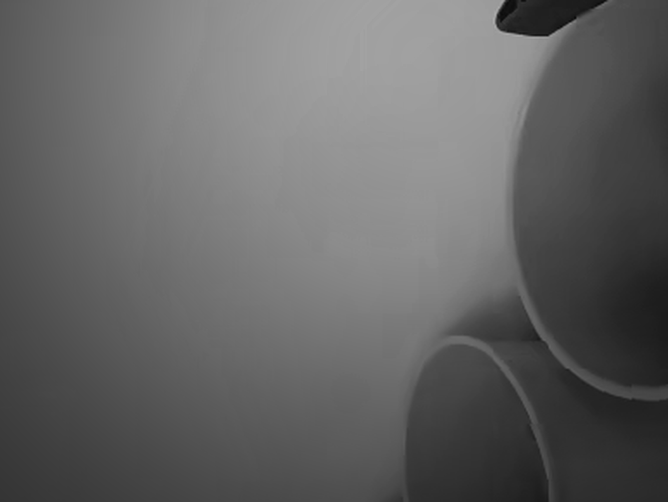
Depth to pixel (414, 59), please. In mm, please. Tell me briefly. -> About 319 millimeters.
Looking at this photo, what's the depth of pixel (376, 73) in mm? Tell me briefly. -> Its depth is about 318 millimeters.
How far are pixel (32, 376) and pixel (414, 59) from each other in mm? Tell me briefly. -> Around 264 millimeters.
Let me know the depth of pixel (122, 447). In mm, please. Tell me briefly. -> Looks like 415 millimeters.
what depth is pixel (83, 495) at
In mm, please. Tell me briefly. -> Estimated at 429 millimeters.
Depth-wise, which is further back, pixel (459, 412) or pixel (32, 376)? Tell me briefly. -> Pixel (459, 412) is further away.
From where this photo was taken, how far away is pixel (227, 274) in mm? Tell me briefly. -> Pixel (227, 274) sits about 362 millimeters away.
